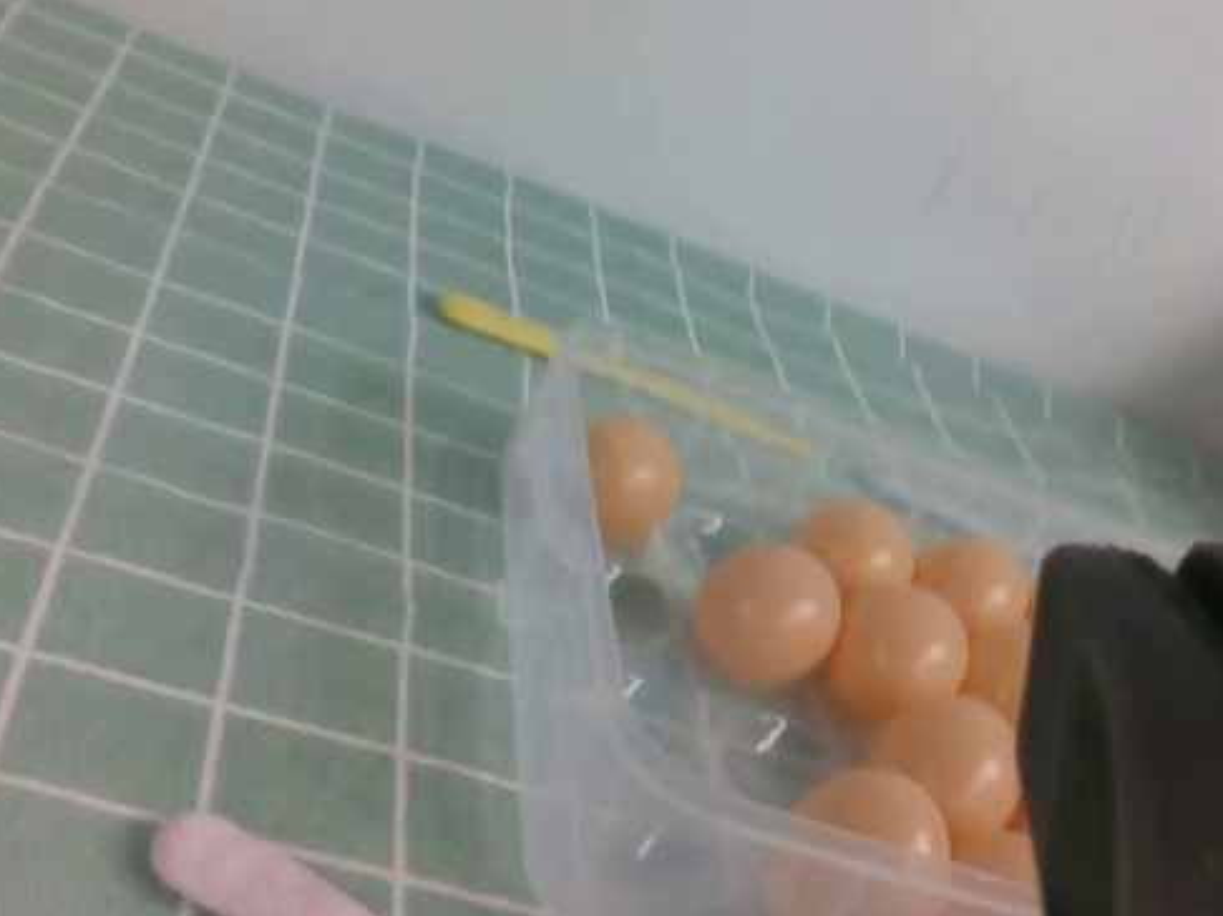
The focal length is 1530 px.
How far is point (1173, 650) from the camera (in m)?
0.093
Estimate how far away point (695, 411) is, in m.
0.574
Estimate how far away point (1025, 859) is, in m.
0.435
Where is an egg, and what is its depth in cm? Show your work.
Position in the image: (771, 605)
Edges: (693, 615), (839, 615)
Apparent size = 839 - 693 = 146 px
Actual size ≈ 4.6 cm
Distance = focal length * actual size / apparent size = 1530 * 4.6 / 146 = 48.2 cm
